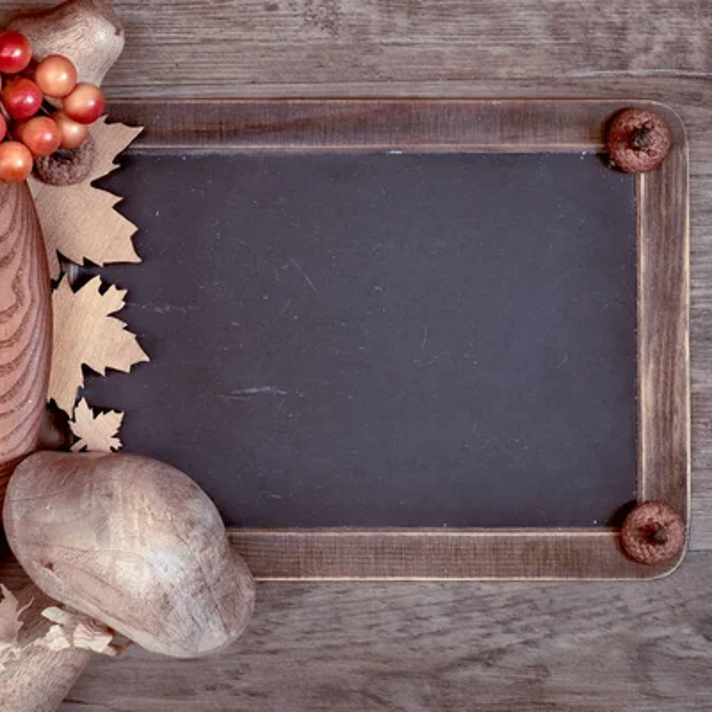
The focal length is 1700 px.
**Question:** Teleop here, how wide is the acorn cap at pixel (654, 534) so I can set the jaws?
**Answer:** ~0.8 in

**Question:** I'd like the distance from the camera to the chalkboard at pixel (385, 331).
**Answer:** ~21.9 in

**Question:** Can you estimate how far the berry cluster at pixel (6, 100) is from the chalkboard at pixel (385, 331)?
**Answer:** ~5.7 in

**Question:** What's the distance from my viewpoint to the acorn cap at pixel (654, 534)?
**Answer:** ~21.7 in

